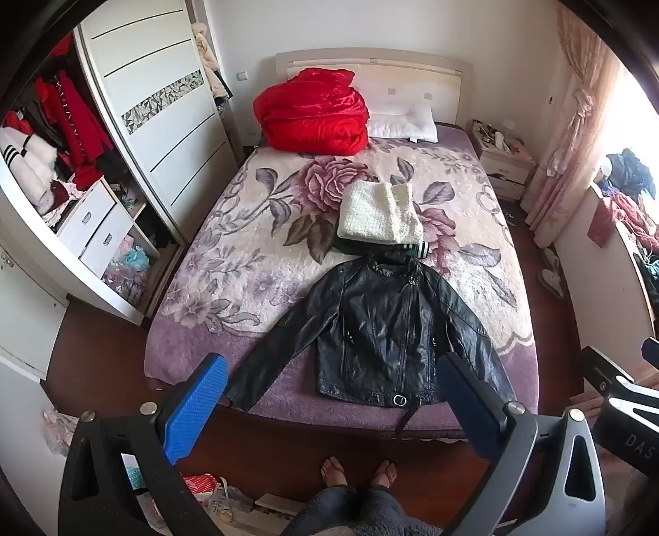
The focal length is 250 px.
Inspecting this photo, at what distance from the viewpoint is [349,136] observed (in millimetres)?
1123

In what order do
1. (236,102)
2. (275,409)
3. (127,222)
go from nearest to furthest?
(275,409) → (127,222) → (236,102)

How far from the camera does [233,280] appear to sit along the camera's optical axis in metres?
0.847

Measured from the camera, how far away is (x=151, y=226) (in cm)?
130.3

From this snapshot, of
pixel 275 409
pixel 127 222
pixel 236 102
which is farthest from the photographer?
pixel 236 102

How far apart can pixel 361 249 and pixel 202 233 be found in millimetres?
696

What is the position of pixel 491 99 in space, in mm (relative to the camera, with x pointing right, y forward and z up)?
(1122, 1142, 1246)

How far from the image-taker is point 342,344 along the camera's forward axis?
68.9 cm

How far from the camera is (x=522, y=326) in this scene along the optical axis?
643 millimetres

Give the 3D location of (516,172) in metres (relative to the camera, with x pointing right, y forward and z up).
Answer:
(1.314, 1.294, 0.741)

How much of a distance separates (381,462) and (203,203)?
1.901m

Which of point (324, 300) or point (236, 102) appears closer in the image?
point (324, 300)

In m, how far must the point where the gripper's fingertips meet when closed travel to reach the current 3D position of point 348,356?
0.568

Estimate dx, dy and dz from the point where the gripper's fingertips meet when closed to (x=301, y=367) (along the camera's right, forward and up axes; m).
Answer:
(-0.080, 0.534, -0.214)

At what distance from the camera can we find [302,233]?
3.052 feet

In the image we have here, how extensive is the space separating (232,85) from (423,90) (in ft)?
4.739

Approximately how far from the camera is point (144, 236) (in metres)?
1.232

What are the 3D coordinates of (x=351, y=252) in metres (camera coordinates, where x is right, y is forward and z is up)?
(0.071, 0.850, 0.089)

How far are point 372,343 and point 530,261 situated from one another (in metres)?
1.335

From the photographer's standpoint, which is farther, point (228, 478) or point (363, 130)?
point (363, 130)

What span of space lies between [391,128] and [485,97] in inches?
31.62

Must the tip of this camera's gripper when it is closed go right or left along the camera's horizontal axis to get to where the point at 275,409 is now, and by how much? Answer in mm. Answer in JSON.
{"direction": "left", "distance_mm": 149}

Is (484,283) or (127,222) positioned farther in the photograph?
(127,222)

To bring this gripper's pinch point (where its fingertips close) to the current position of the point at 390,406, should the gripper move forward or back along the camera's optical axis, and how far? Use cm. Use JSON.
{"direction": "forward", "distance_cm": 45.1}

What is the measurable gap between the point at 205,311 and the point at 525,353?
1078 mm

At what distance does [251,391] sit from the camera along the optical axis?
630mm

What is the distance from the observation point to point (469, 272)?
77.3 cm
